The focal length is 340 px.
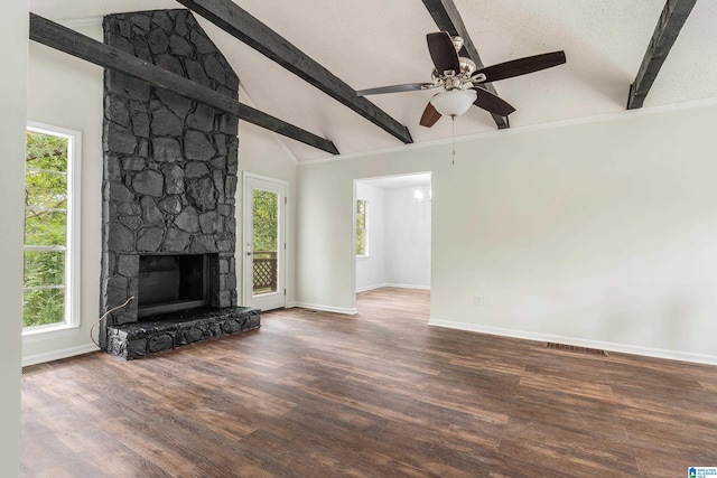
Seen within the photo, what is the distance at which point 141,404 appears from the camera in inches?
97.6

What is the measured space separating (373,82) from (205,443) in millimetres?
3981

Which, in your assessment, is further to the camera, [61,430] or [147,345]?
[147,345]

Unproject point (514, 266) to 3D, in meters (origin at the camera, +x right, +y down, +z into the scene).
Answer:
(2.00, 0.36, 4.33)

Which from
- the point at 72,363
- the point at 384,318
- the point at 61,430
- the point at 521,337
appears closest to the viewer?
the point at 61,430

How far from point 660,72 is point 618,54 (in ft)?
1.61

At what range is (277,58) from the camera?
10.1ft

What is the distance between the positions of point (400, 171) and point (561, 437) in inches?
153

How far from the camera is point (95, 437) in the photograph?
6.82 ft

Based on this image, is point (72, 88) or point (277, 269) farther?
point (277, 269)

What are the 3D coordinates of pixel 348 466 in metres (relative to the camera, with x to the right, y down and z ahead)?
(-0.05, 1.23, 1.83)

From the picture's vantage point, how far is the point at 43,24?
261 centimetres

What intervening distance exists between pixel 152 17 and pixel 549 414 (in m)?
5.61

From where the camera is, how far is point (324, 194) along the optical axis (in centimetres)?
593

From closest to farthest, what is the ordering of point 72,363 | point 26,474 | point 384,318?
1. point 26,474
2. point 72,363
3. point 384,318

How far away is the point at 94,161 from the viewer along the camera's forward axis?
363 cm

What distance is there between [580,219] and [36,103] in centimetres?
583

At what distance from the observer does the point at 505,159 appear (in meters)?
4.39

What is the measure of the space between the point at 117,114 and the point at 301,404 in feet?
11.7

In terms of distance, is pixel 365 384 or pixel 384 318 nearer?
pixel 365 384

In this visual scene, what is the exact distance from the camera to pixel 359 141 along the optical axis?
538 centimetres

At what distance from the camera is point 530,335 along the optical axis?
4219 millimetres

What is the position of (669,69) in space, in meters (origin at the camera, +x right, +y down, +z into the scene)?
(3.02, -1.64, 3.28)
